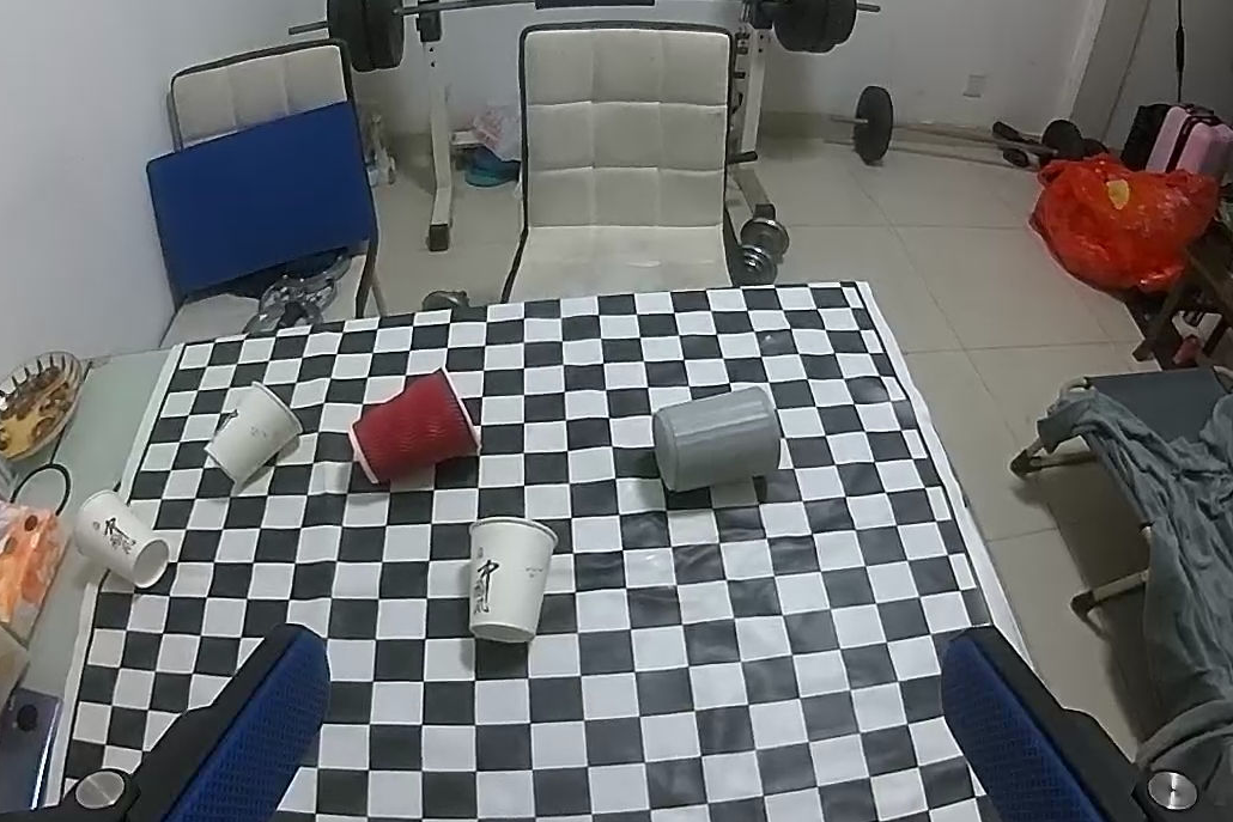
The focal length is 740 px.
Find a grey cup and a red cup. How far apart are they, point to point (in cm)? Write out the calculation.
Grey cup: pixel (720, 438), depth ~ 66.4 cm
Red cup: pixel (415, 428), depth ~ 67.1 cm
Gap across the image ~ 28.1 cm
Depth gap = 67.1 - 66.4 = 0.7 cm
Total distance = sqrt(gap across the image**2 + depth gap**2) = sqrt(28.1**2 + 0.7**2) = 28.1 cm
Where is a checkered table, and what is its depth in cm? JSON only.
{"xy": [641, 778], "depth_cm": 53.2}
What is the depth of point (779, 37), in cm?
203.7
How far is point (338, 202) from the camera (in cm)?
138.1
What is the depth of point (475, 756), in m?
0.537
